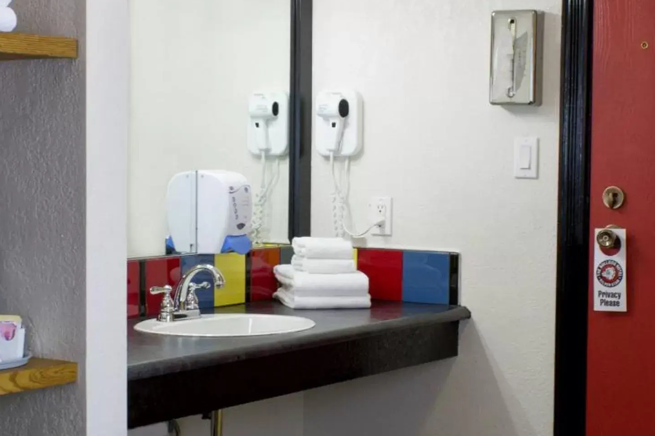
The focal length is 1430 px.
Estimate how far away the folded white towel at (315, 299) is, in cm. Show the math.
Endpoints: (275, 297), (370, 303)
Actual span ≈ 26.1 cm
Apparent span = √((370 - 275)² + (303 - 297)²) = 95 px
Depth = focal length × actual span / apparent span = 1430 × 26.1 / 95 = 392.9 cm
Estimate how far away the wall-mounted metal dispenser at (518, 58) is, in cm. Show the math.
Endpoints: (516, 9), (514, 106)
Actual span ≈ 26.5 cm
Apparent span = √((516 - 514)² + (106 - 9)²) = 97 px
Depth = focal length × actual span / apparent span = 1430 × 26.5 / 97 = 390.7 cm
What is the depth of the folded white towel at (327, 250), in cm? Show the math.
Endpoints: (292, 248), (355, 249)
Actual span ≈ 17.4 cm
Apparent span = √((355 - 292)² + (249 - 248)²) = 63 px
Depth = focal length × actual span / apparent span = 1430 × 17.4 / 63 = 395.0 cm
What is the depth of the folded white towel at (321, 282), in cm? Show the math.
Endpoints: (276, 278), (368, 284)
Actual span ≈ 25.3 cm
Apparent span = √((368 - 276)² + (284 - 278)²) = 92 px
Depth = focal length × actual span / apparent span = 1430 × 25.3 / 92 = 393.2 cm
